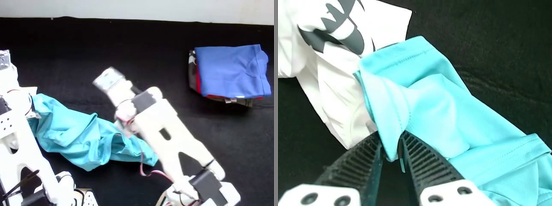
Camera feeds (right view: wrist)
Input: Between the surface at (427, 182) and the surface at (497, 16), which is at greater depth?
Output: the surface at (497, 16)
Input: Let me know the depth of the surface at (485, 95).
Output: 22.3 cm
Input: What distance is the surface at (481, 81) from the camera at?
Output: 22.4 cm
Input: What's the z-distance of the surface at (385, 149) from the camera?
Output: 12.2 cm
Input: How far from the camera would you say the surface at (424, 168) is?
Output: 9.1 cm
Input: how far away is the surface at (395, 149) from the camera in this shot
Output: 12.5 cm
